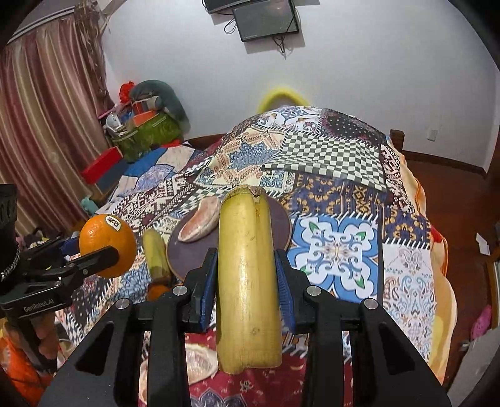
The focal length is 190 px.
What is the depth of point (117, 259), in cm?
14.5
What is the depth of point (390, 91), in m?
0.868
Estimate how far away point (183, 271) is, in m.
0.256
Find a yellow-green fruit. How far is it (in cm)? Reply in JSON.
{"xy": [249, 321], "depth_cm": 8.0}
